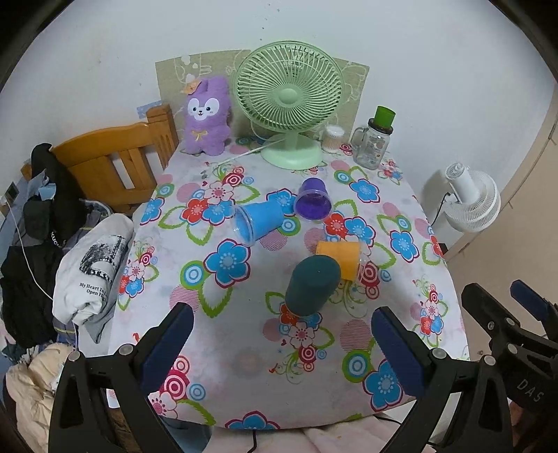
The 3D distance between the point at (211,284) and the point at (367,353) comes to 0.29 metres.
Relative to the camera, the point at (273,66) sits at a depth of 0.29 metres.
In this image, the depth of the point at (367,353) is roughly 0.30 metres.
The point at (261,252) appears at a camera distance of 0.39 metres.
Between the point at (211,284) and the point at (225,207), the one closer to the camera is the point at (211,284).
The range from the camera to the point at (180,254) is 0.38 metres.
